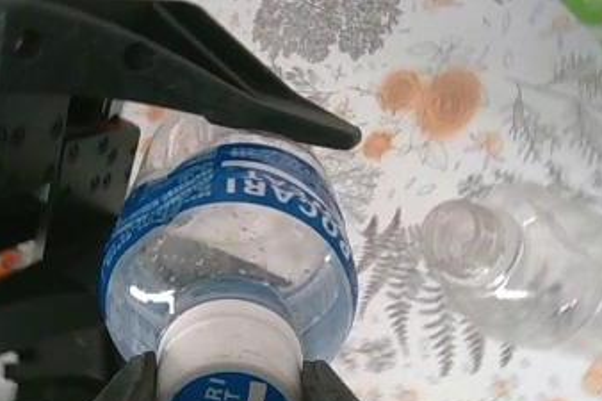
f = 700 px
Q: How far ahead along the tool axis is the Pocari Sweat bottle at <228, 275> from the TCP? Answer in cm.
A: about 2.0 cm
